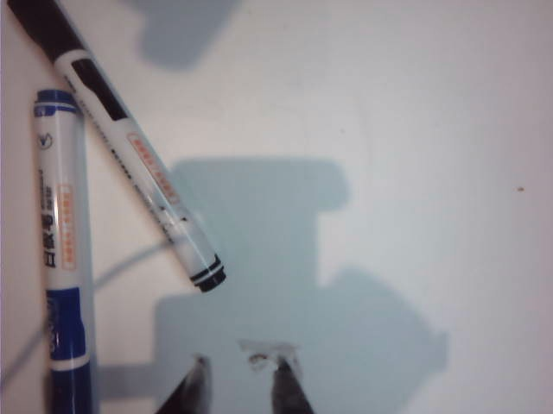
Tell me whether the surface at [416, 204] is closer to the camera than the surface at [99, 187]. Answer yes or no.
No.
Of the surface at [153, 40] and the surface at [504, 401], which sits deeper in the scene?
surface at [504, 401]
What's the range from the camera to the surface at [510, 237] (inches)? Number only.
8.5
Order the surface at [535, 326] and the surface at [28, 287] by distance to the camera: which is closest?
surface at [28, 287]
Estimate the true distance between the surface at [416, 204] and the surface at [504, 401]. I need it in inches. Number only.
4.8
